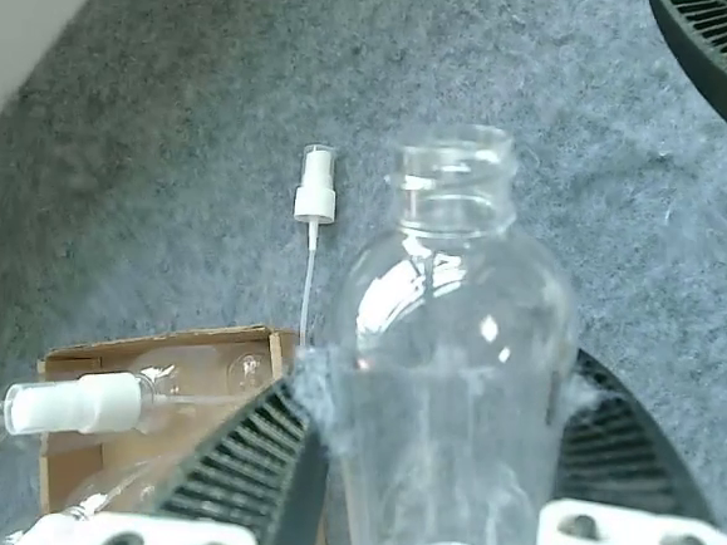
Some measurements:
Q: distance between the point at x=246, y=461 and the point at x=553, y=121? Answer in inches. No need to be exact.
I'd say 10 inches.
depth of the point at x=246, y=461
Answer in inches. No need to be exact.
I'd say 4 inches.
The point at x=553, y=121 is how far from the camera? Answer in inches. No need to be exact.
The depth is 11 inches.
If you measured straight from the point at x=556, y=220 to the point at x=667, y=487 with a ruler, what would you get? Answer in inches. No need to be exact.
Somewhere around 9 inches.
